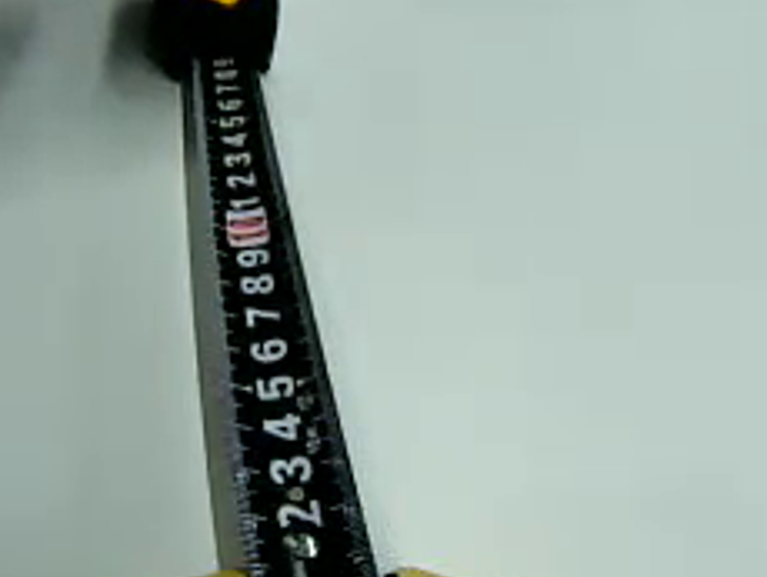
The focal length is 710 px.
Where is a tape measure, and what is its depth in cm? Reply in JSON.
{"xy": [281, 461], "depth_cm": 13.3}
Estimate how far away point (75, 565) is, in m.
0.125
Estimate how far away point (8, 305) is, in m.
0.174
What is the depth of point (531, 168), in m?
0.219
